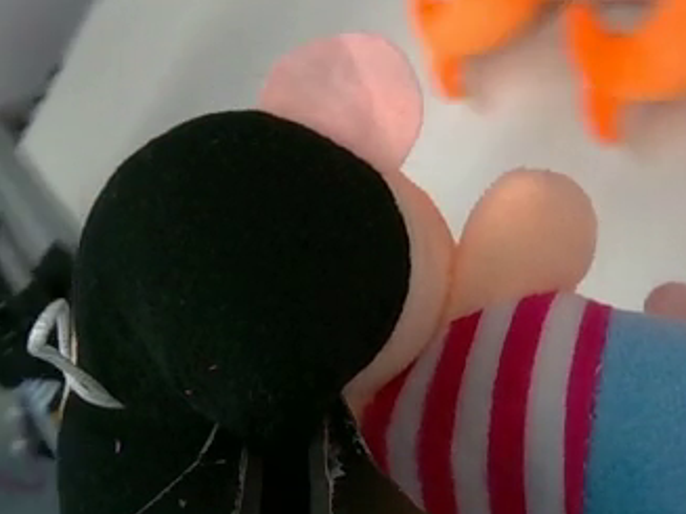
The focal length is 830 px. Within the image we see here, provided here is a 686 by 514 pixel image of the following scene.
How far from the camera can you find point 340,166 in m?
0.135

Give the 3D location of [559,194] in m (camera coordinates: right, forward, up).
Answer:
(0.040, 0.154, 0.012)

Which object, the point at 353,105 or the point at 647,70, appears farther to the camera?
the point at 647,70

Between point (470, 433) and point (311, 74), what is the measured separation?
0.237ft

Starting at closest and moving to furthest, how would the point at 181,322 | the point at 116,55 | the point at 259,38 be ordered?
the point at 181,322, the point at 259,38, the point at 116,55

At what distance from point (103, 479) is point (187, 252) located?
40 mm

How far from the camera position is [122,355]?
0.130 meters

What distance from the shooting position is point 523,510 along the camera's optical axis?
128 mm

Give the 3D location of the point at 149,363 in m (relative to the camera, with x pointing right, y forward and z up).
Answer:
(-0.030, 0.127, -0.017)

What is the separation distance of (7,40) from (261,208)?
74.4cm

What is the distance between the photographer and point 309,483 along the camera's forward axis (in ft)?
0.323

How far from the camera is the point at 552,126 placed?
0.442m

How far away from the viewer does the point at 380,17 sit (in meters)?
0.527

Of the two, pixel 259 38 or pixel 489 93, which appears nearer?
pixel 489 93

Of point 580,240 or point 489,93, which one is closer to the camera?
point 580,240

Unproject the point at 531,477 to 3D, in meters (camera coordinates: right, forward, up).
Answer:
(0.030, 0.130, -0.035)

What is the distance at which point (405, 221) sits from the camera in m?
0.135

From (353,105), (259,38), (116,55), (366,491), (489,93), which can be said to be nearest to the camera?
(366,491)

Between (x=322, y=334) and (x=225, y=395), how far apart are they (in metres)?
0.017

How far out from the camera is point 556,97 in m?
0.443

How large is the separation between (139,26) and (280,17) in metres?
0.161

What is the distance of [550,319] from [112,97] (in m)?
0.610

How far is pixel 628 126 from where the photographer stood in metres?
0.417
